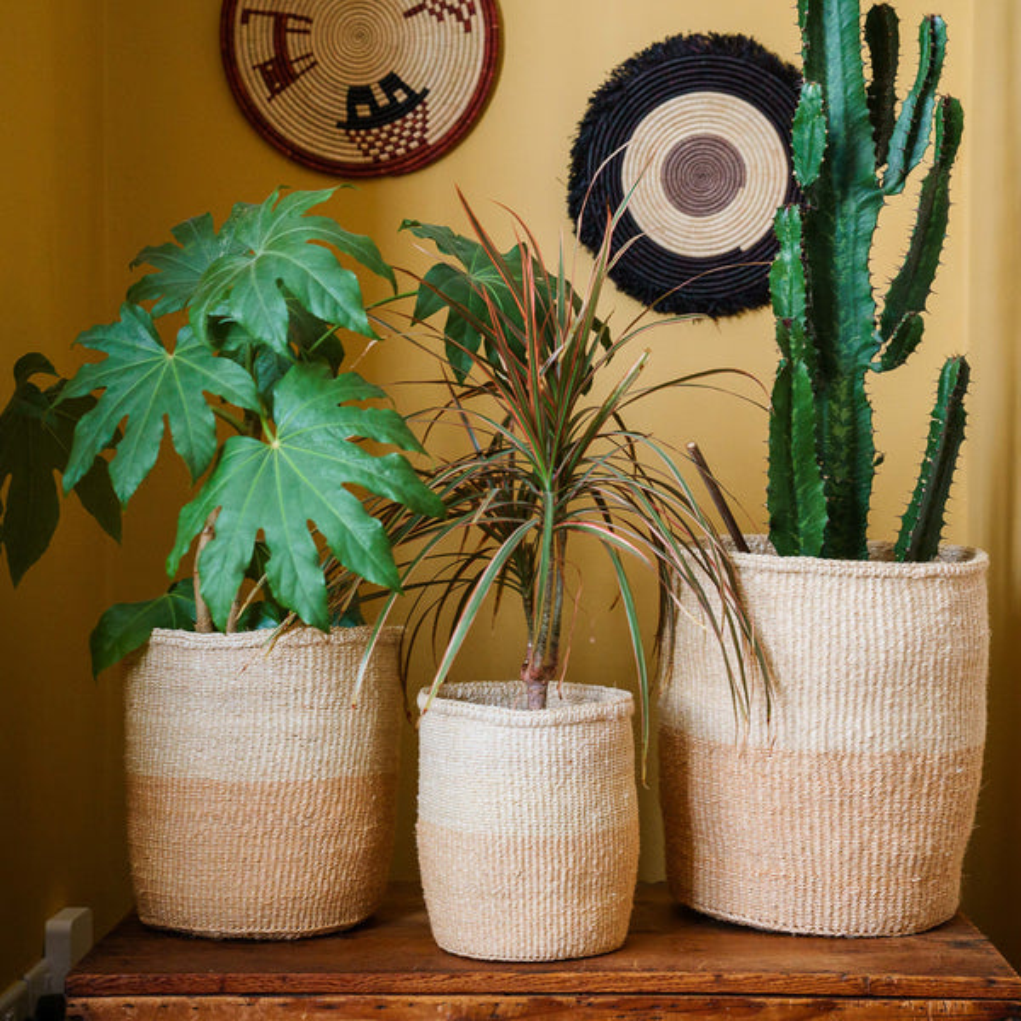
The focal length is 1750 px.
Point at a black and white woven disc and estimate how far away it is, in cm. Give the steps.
Location: (688, 172)
Edge pixels: (674, 312), (705, 36)
Size in the image = √((705 - 674)² + (312 - 36)²) = 278 px
Actual size ≈ 27.5 cm
Distance from the camera = focal length × actual size / size in the image = 1750 × 27.5 / 278 = 173.1 cm
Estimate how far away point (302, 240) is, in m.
1.323
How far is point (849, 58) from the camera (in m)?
1.446
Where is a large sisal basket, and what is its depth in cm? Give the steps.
Location: (831, 747)
Edge pixels: (763, 928), (902, 564)
Size in the image = √((902 - 763)² + (928 - 564)²) = 390 px
Actual size ≈ 31.0 cm
Distance from the camera = focal length × actual size / size in the image = 1750 × 31.0 / 390 = 139.1 cm
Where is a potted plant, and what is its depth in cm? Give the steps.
Location: (518, 541)
Edge pixels: (523, 225), (533, 955)
Size in the image = √((533 - 523)² + (955 - 225)²) = 730 px
Actual size ≈ 57.8 cm
Distance from the camera = focal length × actual size / size in the image = 1750 × 57.8 / 730 = 138.6 cm
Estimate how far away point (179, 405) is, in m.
1.322
